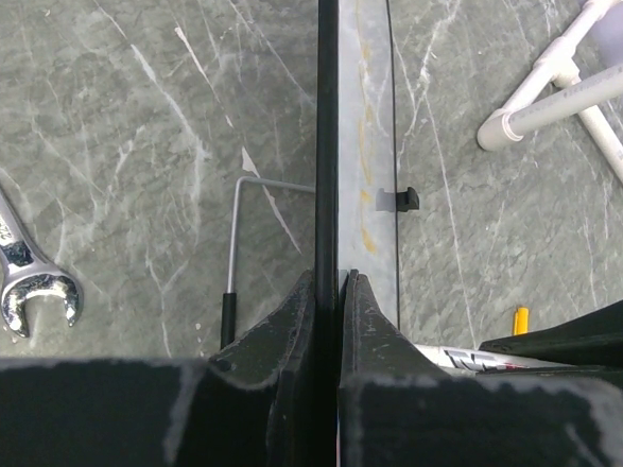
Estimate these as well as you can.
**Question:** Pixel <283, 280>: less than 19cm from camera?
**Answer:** no

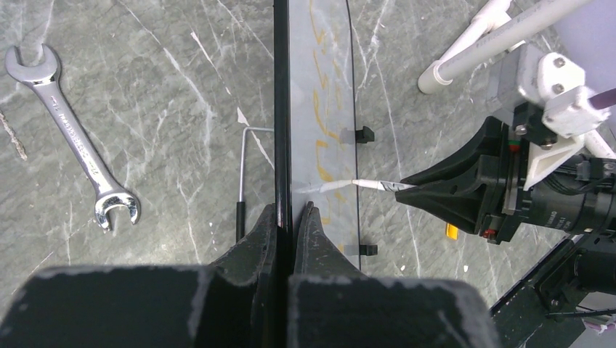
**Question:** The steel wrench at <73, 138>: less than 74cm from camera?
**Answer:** yes

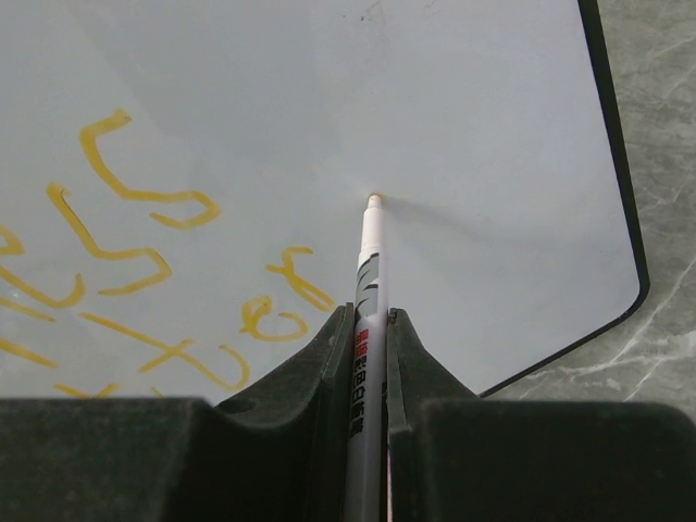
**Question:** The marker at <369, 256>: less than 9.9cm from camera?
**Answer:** no

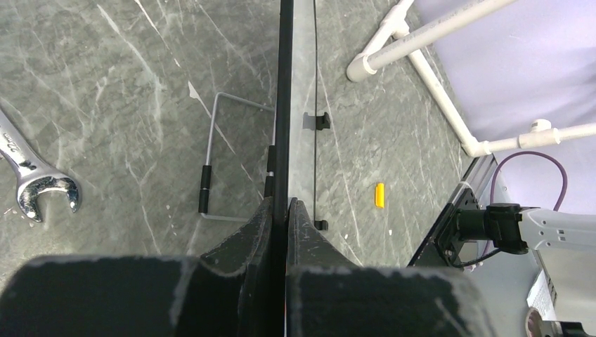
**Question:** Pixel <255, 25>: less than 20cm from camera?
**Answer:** no

